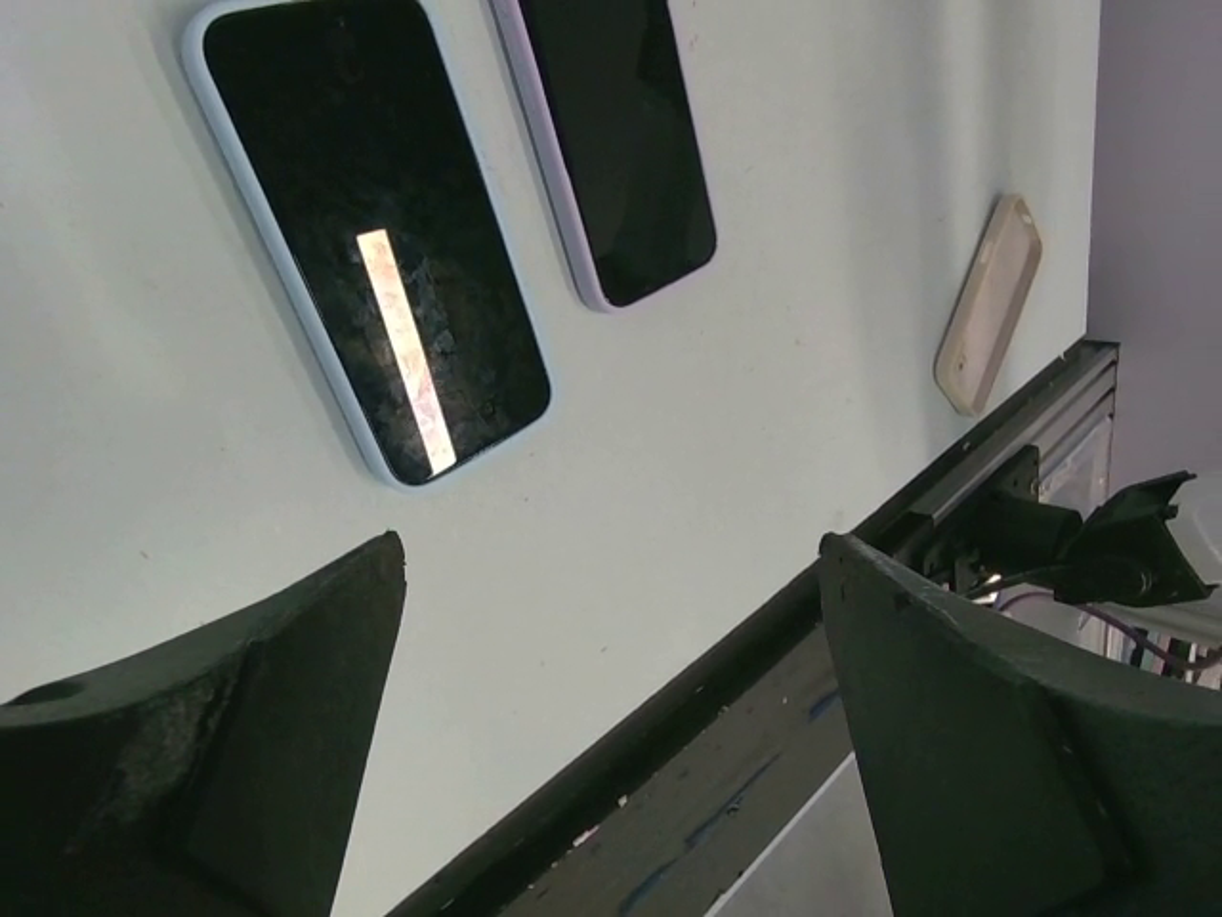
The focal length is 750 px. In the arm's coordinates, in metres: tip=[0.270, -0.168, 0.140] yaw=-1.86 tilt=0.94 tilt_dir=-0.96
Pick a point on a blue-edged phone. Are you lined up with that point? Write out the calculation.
Blue-edged phone: pixel (371, 249)
Going straight down, the gripper lands at: (359, 462)
Offset right in the picture ≈ 0.005 m
Offset up in the picture ≈ 0.067 m
Picture right, in the arm's axes = (cos(yaw), sin(yaw)) = (cos(-1.86), sin(-1.86)) = (-0.285, -0.958)
Picture up, in the arm's axes = (-sin(yaw), cos(yaw)) = (0.958, -0.285)
Move = offset right × picture right + offset up × picture up = 0.005 × (-0.285, -0.958) + 0.067 × (0.958, -0.285) = (0.063, -0.024) m
New position = tip + move = (0.270, -0.168) + (0.063, -0.024) = (0.333, -0.192) m
Distance to move = √(0.063² + (-0.024)²) = 0.067 m
Lined up (within 0.02 m)? 0.067 ≥ 0.02, so no
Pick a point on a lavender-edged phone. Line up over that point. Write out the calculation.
Lavender-edged phone: pixel (621, 142)
Going straight down, the gripper lands at: (359, 462)
Offset right in the picture ≈ 0.106 m
Offset up in the picture ≈ 0.112 m
Picture right, in the arm's axes = (cos(yaw), sin(yaw)) = (cos(-1.86), sin(-1.86)) = (-0.285, -0.958)
Picture up, in the arm's axes = (-sin(yaw), cos(yaw)) = (0.958, -0.285)
Move = offset right × picture right + offset up × picture up = 0.106 × (-0.285, -0.958) + 0.112 × (0.958, -0.285) = (0.077, -0.133) m
New position = tip + move = (0.270, -0.168) + (0.077, -0.133) = (0.347, -0.301) m
Distance to move = √(0.077² + (-0.133)²) = 0.154 m
Lined up before moving (within 0.02 m)? 0.154 ≥ 0.02, so no
